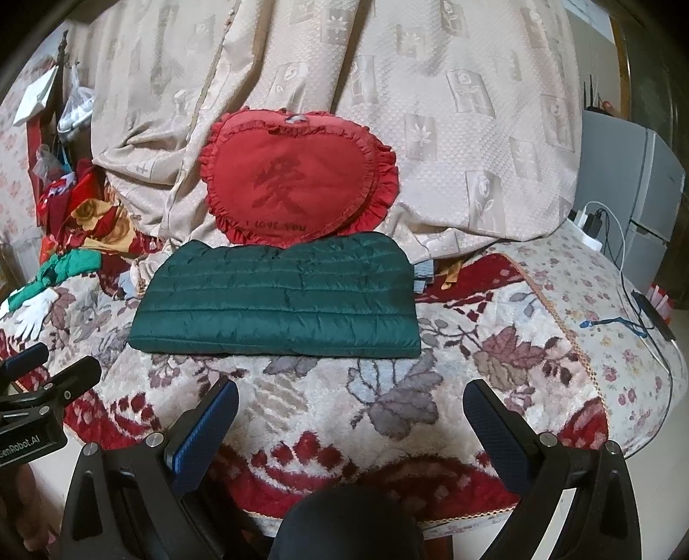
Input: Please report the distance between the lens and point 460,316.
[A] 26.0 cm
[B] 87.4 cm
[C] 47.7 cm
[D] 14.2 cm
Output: [C] 47.7 cm
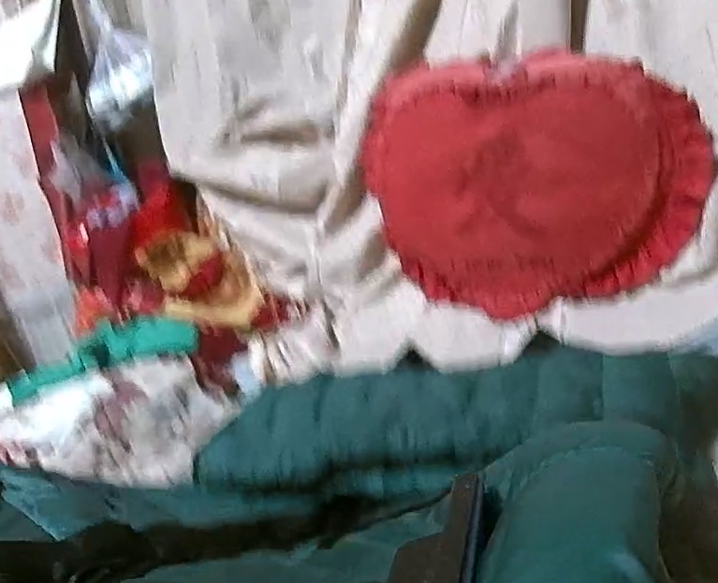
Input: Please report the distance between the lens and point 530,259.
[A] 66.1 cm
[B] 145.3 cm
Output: [A] 66.1 cm
